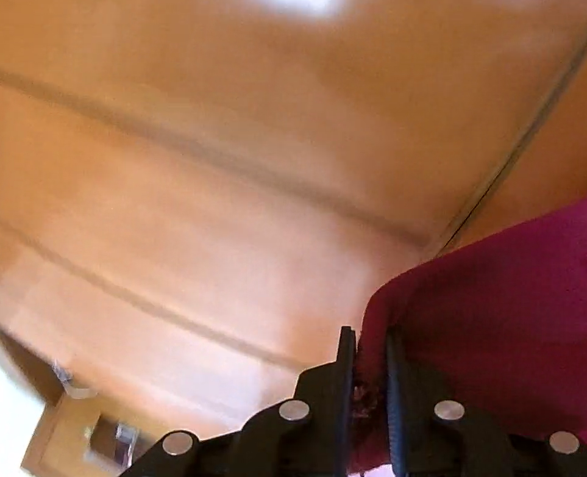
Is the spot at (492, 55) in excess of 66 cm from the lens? No.
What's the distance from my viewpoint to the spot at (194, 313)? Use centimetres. Estimated at 63.7 cm.
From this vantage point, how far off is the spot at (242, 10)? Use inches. 12.3 in or so.
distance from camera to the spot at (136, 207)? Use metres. 0.508 m, roughly.
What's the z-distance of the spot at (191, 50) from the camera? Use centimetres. Roughly 34.9 cm from the viewpoint.
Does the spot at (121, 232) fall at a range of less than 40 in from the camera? Yes.
